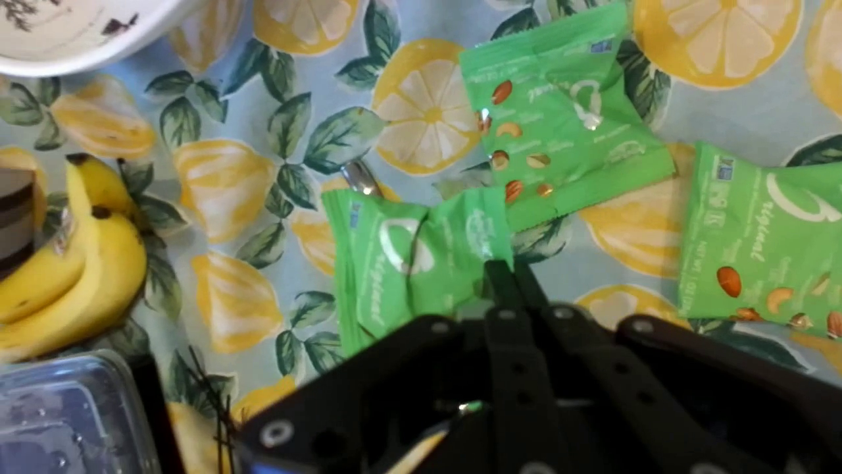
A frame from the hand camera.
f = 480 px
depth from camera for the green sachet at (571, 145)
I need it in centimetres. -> Close to 24.7 cm.
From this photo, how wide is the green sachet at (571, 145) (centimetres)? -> roughly 7.5 cm
